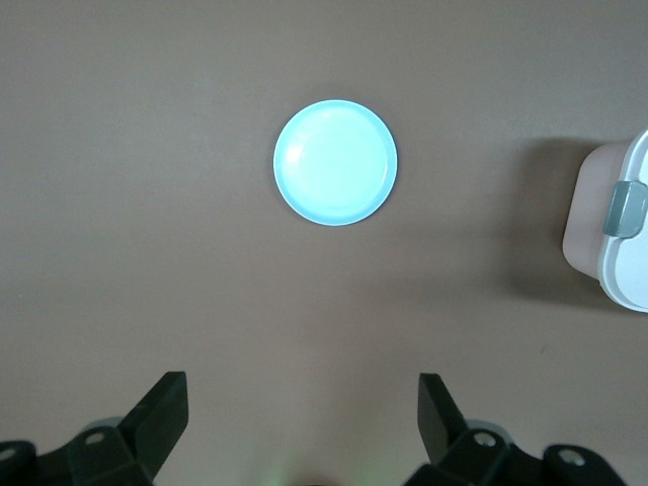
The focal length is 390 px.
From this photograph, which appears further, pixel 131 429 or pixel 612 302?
pixel 612 302

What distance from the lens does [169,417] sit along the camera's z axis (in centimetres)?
13.6

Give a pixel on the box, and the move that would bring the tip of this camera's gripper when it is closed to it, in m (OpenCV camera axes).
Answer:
[612, 232], offset (0.350, -0.080, 0.300)

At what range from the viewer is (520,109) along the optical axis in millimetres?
585

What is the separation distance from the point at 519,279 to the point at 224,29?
0.60 meters

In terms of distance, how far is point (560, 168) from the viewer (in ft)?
1.96

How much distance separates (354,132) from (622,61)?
15.88 inches

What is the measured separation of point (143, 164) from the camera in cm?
61.1

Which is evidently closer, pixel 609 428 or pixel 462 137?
pixel 462 137

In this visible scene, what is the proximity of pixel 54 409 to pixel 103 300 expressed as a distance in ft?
0.75

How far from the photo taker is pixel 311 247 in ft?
2.06

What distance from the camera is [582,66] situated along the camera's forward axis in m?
0.57

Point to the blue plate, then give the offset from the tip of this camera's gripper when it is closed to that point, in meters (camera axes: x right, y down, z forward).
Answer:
(336,161), offset (0.025, -0.193, 0.432)

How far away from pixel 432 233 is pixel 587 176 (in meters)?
0.23

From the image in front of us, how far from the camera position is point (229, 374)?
0.67 metres

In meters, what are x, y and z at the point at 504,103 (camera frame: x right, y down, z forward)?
(0.266, -0.215, 0.584)

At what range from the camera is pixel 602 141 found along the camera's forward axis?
0.59m

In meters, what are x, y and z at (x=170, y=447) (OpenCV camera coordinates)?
(-0.054, 0.068, 0.133)

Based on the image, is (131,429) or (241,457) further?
(241,457)
